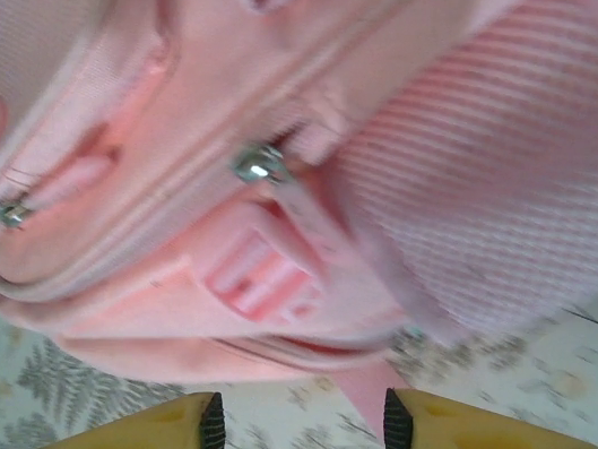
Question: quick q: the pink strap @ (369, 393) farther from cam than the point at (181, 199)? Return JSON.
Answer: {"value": true}

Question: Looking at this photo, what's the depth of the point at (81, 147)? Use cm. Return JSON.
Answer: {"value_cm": 13.6}

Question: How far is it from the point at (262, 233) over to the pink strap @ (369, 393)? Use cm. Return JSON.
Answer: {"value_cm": 10.6}

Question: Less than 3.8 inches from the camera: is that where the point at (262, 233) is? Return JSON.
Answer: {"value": false}

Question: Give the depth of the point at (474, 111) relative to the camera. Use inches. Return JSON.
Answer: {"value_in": 4.4}

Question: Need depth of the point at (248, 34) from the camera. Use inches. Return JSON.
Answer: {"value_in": 4.5}

